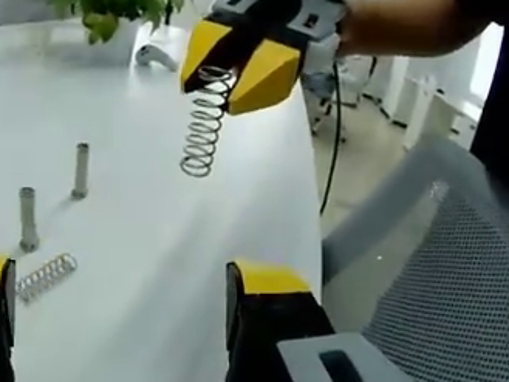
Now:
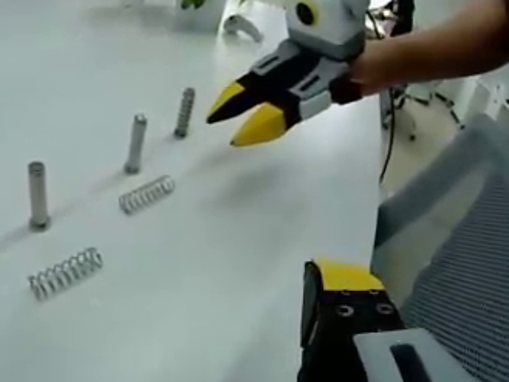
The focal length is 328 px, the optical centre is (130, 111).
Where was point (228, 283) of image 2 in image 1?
[152, 372]
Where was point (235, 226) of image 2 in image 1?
[155, 301]
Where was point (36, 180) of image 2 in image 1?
out of view
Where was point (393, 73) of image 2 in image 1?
moved
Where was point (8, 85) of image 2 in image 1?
out of view
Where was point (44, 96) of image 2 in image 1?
out of view
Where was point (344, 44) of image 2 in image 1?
moved
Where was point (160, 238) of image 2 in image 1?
[66, 328]
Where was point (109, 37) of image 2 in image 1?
[12, 81]
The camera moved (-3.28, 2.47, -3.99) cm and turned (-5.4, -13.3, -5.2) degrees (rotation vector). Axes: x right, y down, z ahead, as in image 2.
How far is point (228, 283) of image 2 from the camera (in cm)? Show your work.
In image 1: (152, 372)
Lens distortion: too large to triangulate
Depth: about 20.1 cm
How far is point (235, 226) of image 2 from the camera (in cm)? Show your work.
In image 1: (155, 301)
Lens distortion: too large to triangulate
Depth: about 25.2 cm
